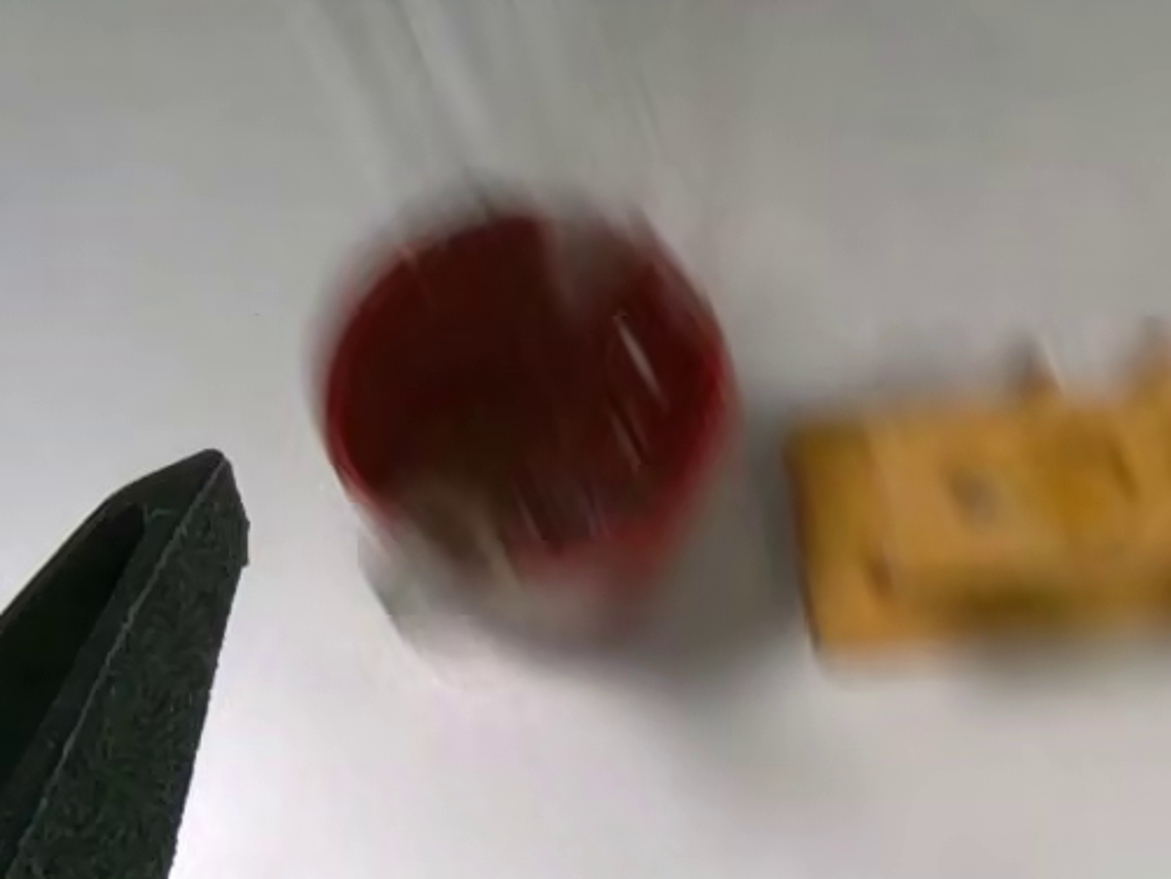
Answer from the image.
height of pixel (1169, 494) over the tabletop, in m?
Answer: 0.088 m.
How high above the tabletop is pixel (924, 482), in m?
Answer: 0.089 m.
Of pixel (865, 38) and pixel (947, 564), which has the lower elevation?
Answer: Pixel (865, 38).
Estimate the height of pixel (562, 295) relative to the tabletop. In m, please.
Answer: 0.075 m.
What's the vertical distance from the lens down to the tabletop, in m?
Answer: 0.371 m.
